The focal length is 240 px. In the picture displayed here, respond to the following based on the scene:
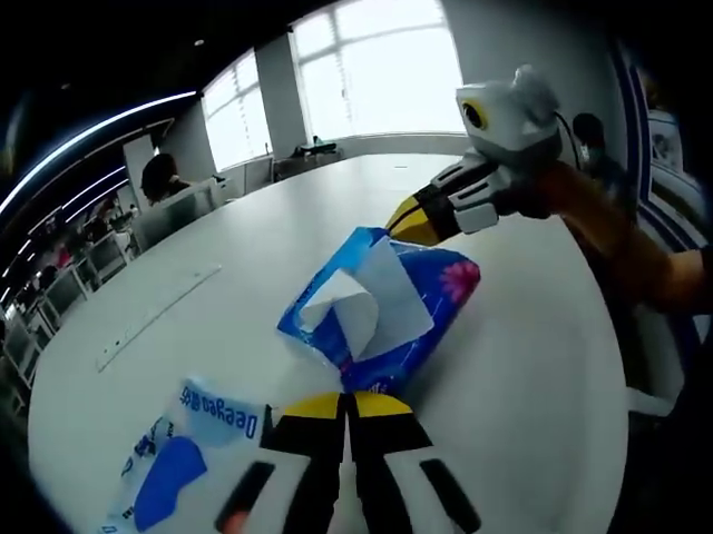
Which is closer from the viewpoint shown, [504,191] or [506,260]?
[504,191]

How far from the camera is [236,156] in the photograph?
3299mm

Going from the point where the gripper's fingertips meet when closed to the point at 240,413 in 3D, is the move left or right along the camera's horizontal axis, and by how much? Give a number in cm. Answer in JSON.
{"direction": "left", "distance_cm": 7.2}

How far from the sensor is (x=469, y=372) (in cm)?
15.6

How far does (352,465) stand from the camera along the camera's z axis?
114mm

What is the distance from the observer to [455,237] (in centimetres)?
33.4

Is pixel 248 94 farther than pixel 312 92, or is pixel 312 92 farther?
pixel 248 94

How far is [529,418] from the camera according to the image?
0.109 metres

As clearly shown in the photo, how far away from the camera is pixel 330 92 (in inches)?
76.62

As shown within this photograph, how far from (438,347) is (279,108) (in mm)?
3262

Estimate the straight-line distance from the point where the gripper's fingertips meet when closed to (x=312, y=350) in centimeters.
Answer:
8.3

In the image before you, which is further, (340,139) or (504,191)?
(340,139)

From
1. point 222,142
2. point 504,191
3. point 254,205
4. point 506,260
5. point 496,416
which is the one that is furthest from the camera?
point 222,142

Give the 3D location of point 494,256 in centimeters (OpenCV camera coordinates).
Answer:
(19.1, -3.4, 27.8)

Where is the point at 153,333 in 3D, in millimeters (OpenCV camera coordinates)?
(-291, 75, 245)

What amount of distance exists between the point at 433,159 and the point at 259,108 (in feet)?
9.577

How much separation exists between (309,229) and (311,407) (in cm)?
39.6

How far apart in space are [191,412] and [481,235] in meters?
0.426

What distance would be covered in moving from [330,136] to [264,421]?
9.084 ft

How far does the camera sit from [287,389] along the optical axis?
0.168 meters

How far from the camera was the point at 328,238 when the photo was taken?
39.2 cm

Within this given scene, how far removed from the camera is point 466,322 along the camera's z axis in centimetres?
19.8

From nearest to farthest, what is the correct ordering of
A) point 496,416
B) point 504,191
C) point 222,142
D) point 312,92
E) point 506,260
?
1. point 496,416
2. point 504,191
3. point 506,260
4. point 312,92
5. point 222,142

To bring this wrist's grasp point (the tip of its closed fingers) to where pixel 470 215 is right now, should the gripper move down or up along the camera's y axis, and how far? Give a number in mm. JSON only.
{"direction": "up", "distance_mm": 101}

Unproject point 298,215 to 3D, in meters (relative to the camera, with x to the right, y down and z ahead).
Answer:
(-0.132, -0.159, 0.538)

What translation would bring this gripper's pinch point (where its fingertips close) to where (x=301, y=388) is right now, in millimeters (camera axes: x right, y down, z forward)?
(-38, 33, 43)

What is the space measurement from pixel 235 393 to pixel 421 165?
1.102m
